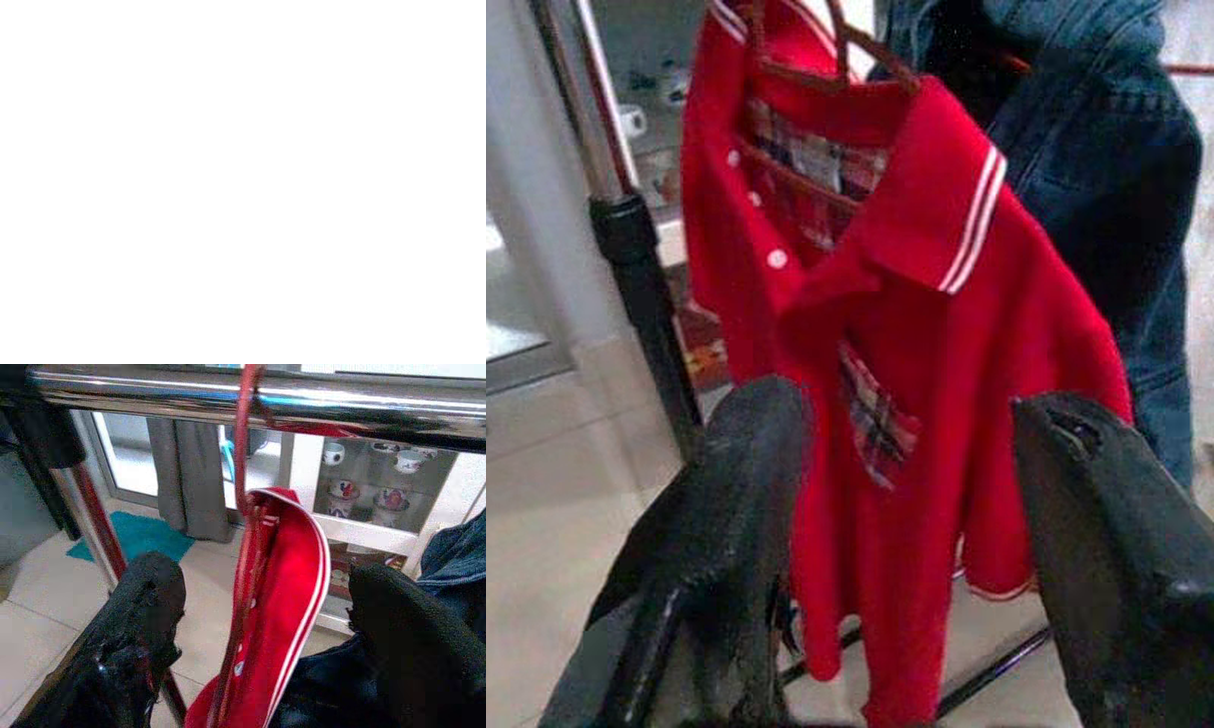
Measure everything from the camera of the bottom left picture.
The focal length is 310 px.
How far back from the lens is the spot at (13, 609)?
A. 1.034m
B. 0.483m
A
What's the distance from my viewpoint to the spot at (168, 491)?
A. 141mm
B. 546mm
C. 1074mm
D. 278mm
C
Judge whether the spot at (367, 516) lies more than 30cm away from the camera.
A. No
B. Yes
B
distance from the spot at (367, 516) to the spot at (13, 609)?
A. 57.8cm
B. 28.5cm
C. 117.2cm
C
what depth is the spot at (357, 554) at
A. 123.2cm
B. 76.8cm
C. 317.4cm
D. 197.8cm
B
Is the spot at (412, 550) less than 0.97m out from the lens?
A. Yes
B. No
A
